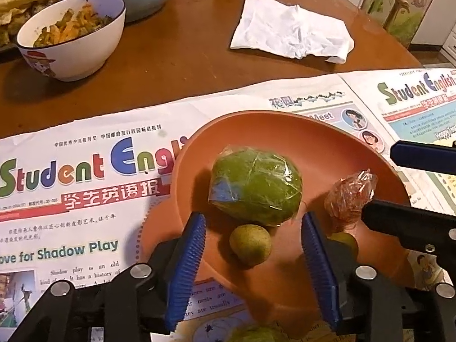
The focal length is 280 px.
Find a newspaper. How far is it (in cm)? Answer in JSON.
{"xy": [50, 226], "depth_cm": 14.0}
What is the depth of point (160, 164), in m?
0.18
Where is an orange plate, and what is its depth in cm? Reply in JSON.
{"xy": [252, 131], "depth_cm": 19.6}
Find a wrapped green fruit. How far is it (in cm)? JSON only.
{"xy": [257, 186], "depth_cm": 14.5}
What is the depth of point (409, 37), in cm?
196.5
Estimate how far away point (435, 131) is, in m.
0.27
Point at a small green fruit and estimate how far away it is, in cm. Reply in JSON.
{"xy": [250, 249], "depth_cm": 14.3}
